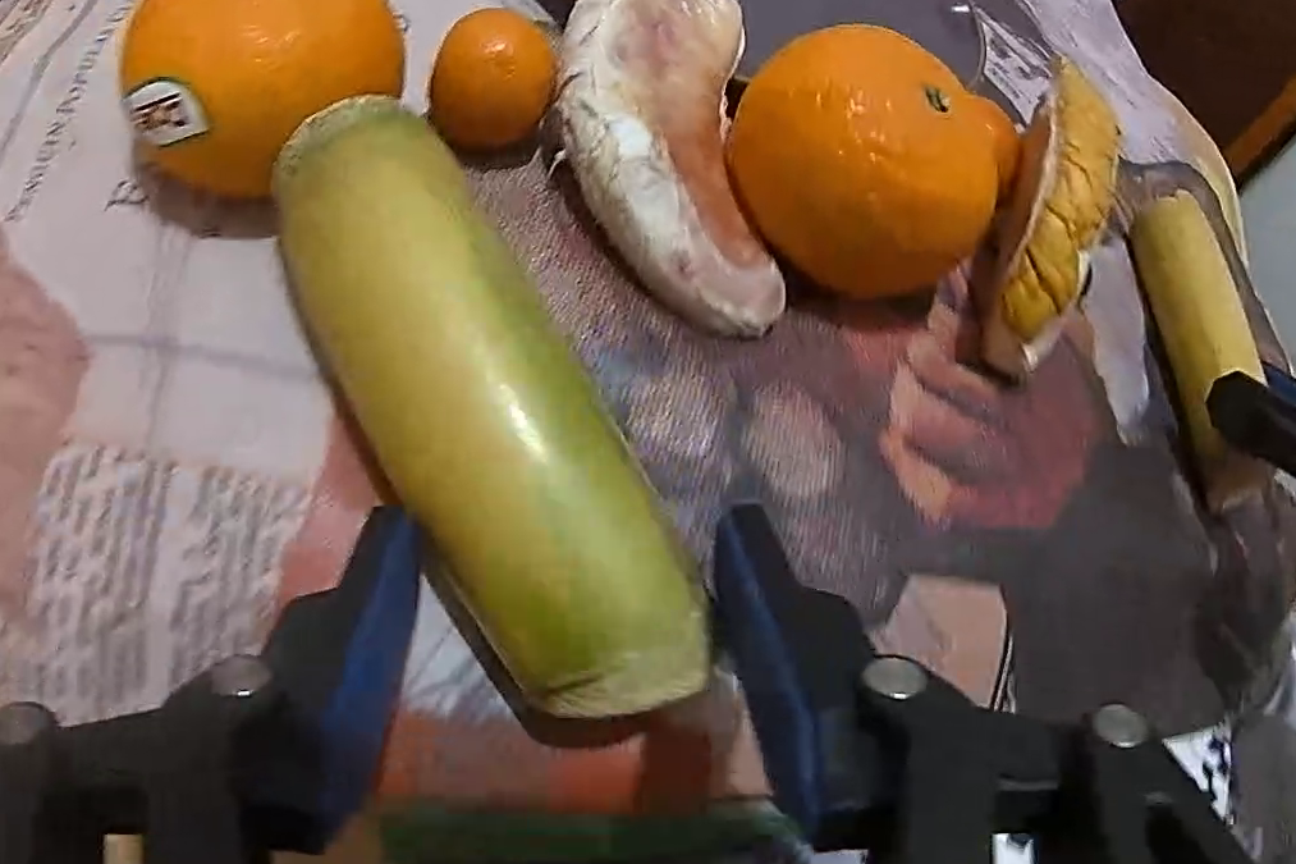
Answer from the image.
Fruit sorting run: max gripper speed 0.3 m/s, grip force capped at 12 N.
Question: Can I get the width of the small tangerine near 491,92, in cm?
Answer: 2.8 centimeters.

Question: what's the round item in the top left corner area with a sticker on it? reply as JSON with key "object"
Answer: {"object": "orange"}

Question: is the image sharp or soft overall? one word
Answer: Soft

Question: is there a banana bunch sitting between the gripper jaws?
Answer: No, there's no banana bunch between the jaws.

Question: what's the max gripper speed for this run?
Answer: The max gripper speed is 0.3 m/s.

